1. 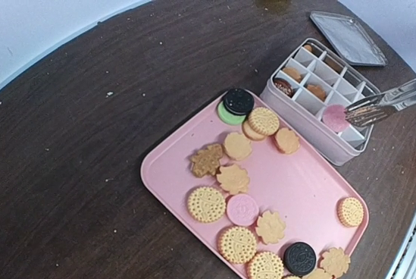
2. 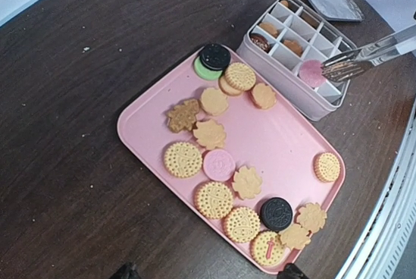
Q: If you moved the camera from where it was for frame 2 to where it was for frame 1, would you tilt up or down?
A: up
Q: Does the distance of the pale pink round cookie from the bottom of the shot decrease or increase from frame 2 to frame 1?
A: decrease
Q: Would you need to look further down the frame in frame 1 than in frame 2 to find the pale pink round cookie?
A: yes
